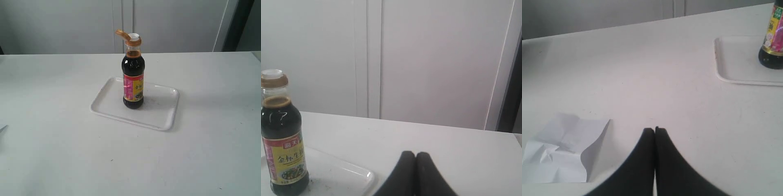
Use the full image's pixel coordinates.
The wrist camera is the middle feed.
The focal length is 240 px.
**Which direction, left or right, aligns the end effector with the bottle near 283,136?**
Confirmed: left.

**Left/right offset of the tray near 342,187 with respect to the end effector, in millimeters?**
141mm to the left, more or less.

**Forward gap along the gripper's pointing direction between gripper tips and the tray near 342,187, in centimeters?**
The tray near 342,187 is 29cm ahead.

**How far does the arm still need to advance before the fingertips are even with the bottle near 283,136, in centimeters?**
Something like 26cm.

